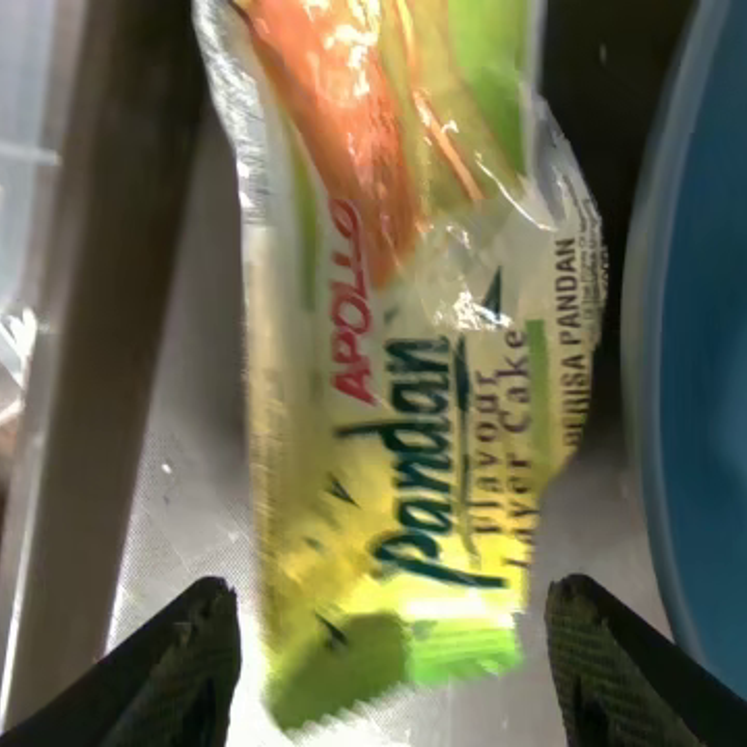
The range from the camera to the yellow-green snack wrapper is 10 centimeters.
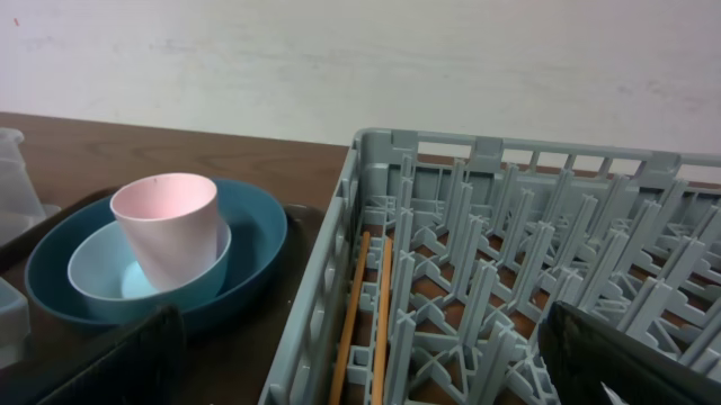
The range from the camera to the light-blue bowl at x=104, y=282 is 30 centimeters.
